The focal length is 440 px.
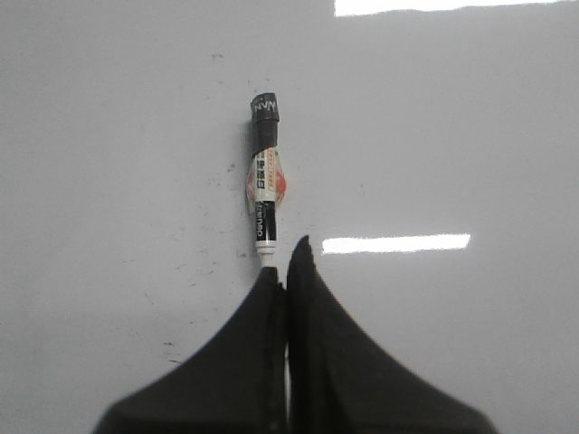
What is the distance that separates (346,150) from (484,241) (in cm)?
12.3

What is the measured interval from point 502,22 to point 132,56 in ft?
0.974

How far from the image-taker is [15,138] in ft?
1.139

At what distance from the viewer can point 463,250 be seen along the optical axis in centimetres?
33.1

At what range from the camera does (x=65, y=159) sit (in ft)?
1.130

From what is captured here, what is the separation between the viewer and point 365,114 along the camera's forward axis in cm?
34.8

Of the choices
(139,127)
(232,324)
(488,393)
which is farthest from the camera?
(139,127)

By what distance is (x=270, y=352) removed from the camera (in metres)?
0.079

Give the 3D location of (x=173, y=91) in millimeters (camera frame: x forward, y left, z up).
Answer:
(352, 93, 83)

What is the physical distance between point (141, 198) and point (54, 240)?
0.070m

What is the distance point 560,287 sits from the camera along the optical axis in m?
0.325

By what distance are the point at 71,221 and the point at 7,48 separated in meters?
0.152

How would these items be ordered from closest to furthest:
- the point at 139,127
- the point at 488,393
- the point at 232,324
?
the point at 232,324 → the point at 488,393 → the point at 139,127

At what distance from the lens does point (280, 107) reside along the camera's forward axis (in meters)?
0.350

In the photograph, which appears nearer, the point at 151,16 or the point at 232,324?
the point at 232,324

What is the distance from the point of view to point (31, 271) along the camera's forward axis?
0.331 m

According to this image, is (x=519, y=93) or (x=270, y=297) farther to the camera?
(x=519, y=93)

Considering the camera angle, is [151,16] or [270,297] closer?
[270,297]

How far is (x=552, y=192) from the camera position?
1.105 ft

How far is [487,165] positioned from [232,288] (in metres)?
0.214

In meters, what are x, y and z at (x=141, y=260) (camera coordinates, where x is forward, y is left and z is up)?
(0.332, 0.111, -0.048)

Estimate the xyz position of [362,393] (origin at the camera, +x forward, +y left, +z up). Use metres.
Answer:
(0.064, -0.010, -0.028)

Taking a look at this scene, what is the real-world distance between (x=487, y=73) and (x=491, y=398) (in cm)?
24.1
